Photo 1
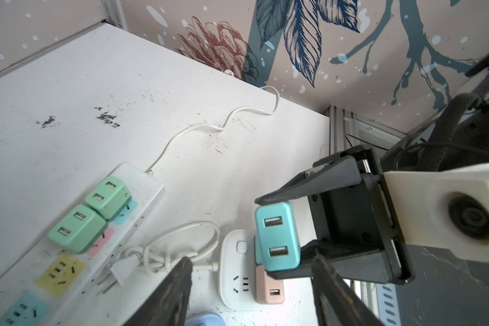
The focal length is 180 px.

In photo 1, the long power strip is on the left.
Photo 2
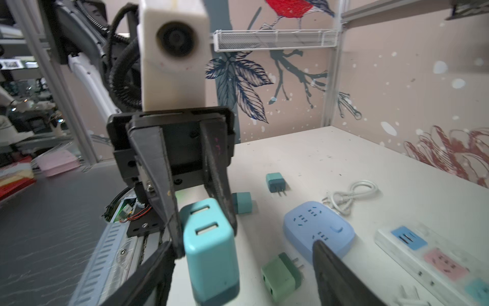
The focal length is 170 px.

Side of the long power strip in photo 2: right.
